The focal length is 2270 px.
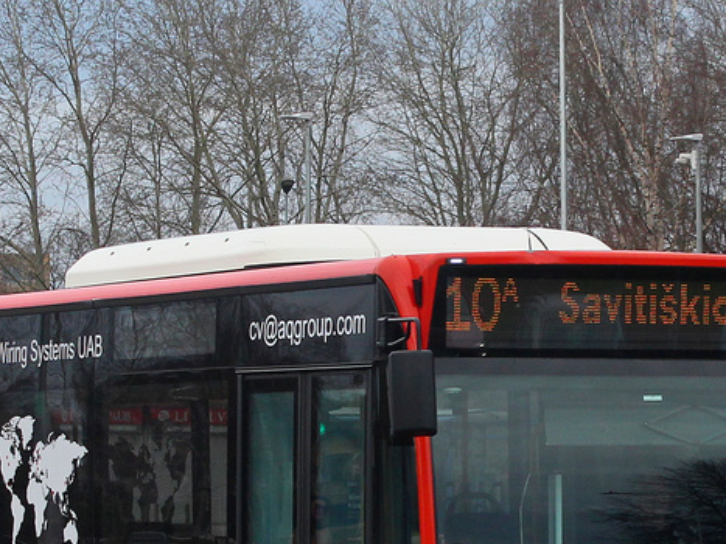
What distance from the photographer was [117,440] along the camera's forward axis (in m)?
11.9

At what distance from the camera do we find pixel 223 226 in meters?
59.2

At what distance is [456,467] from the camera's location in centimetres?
981

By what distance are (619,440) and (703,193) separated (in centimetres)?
4192

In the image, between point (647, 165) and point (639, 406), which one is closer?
point (639, 406)

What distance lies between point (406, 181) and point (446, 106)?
2.34 meters

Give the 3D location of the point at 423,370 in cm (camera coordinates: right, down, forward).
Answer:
(25, 41, 946)

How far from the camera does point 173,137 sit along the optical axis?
59202 millimetres

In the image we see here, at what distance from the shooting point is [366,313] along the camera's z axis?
1020cm

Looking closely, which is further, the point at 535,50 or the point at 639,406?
the point at 535,50

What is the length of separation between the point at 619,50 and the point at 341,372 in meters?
42.1

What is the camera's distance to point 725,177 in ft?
171

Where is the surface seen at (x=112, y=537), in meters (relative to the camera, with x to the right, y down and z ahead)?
(-1.30, 1.38, 11.71)

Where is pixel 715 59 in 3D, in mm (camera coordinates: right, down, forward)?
(8289, -4983, 53825)

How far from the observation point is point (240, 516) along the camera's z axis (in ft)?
35.2

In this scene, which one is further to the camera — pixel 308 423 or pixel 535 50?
pixel 535 50

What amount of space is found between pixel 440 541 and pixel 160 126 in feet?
163

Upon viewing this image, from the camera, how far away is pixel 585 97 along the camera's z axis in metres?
52.2

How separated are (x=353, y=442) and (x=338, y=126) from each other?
5199 cm

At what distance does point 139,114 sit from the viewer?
5881cm

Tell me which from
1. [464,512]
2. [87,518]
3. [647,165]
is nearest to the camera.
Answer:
[464,512]

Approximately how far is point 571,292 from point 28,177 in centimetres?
5029

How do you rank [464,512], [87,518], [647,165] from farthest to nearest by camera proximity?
[647,165]
[87,518]
[464,512]
